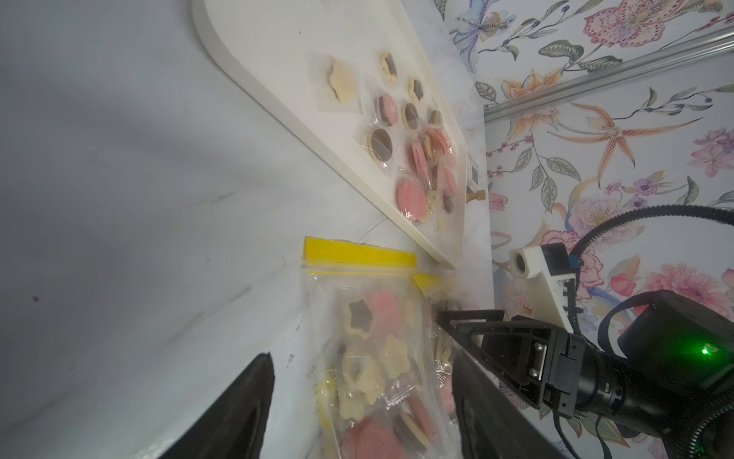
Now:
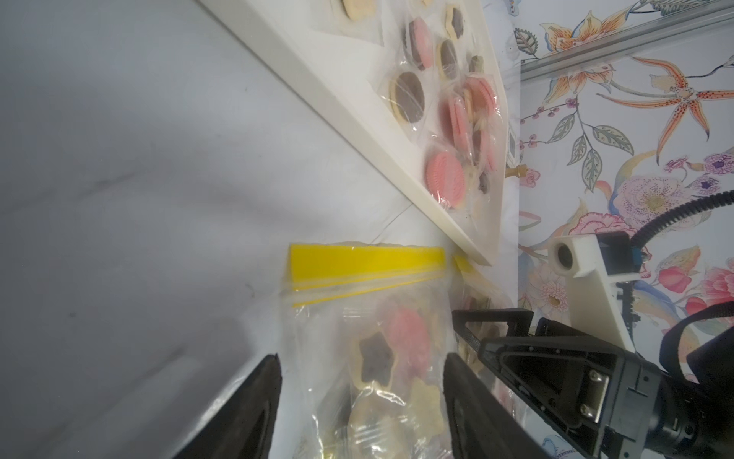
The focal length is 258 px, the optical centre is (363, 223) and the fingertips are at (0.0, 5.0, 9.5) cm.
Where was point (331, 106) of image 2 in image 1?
[330, 154]
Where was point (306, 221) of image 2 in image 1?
[314, 224]
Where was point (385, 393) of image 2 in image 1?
[367, 338]
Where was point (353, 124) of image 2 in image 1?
[343, 165]
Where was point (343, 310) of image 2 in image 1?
[339, 283]
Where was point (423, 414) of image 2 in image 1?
[394, 358]
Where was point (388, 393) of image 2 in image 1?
[369, 338]
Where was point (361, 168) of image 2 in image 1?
[349, 192]
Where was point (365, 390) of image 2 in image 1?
[353, 334]
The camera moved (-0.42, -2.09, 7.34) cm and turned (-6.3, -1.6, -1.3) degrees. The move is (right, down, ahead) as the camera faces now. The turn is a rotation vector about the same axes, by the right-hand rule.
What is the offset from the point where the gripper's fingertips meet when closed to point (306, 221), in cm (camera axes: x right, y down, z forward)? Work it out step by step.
In image 1: (314, 224)
Lens distortion: small
Without the rotation = (314, 224) rotated by (6.3, 1.6, 1.3) degrees = (321, 195)
Parallax in y = 195 - 221 = -26 px
Pixels from centre = 195 - 223 = -28 px
Depth = (focal length * move down - pixels from centre * move ahead) / parallax = (258 * (-2.09) - (-28) * 7.34) / (-26) = (-539.22 - (-205.52)) / (-26) = -333.7 / (-26) = 12.8 cm
Right of the camera = (x - centre x) * depth / focal length = (306 - 363) * 12.8 / 258 = -2.8 cm
Down from the camera = (y - centre y) * depth / focal length = (221 - 223) * 12.8 / 258 = -0.1 cm
From the fingertips = (right, down, depth) - fingertips = (-2.8, -0.1, 12.8) - (0.0, 5.0, 9.5) = (-2.8, -5.1, 3.3) cm
Is that point where the fingertips would close? no
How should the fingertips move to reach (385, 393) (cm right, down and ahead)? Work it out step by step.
In image 1: (367, 338)
Lens distortion: small
Without the rotation = (367, 338) rotated by (6.3, 1.6, 1.3) degrees = (372, 306)
Parallax in y = 306 - 393 = -87 px
Pixels from centre = 306 - 223 = 83 px
Depth = (focal length * move down - pixels from centre * move ahead) / parallax = (258 * (-2.09) - 83 * 7.34) / (-87) = (-539.22 - 609.22) / (-87) = -1148.44 / (-87) = 13.2 cm
Right of the camera ~ 1.1 cm
Down from the camera ~ 8.2 cm
From the fingertips = (right, down, depth) - fingertips = (1.1, 8.2, 13.2) - (0.0, 5.0, 9.5) = (1.1, 3.2, 3.7) cm
Is that point where the fingertips would close? no
